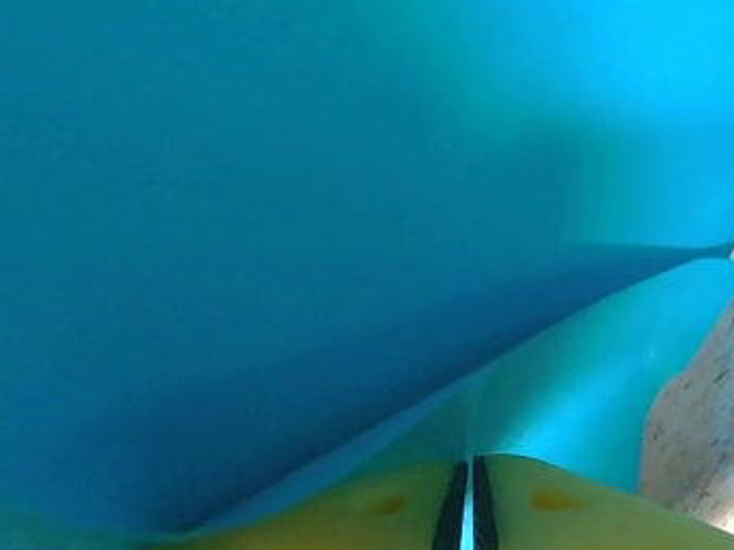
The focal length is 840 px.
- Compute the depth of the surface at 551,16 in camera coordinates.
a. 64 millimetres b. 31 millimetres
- a.
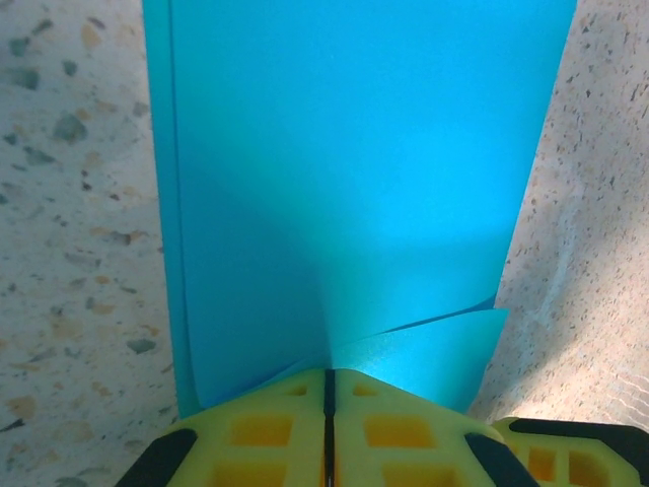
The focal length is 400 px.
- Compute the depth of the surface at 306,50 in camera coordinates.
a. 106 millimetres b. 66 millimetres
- b.
